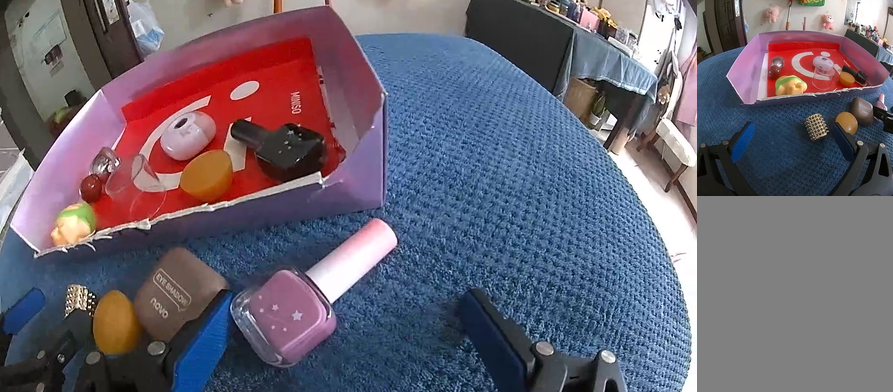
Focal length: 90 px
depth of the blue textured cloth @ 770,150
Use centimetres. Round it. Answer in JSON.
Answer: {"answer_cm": 10}
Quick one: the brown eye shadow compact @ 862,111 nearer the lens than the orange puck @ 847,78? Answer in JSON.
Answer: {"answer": true}
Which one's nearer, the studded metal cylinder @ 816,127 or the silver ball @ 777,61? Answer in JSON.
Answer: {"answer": "studded metal cylinder"}
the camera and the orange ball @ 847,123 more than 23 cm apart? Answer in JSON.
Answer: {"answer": false}
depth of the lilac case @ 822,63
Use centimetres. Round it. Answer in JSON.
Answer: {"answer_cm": 19}
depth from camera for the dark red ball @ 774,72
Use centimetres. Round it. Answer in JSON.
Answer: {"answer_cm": 17}
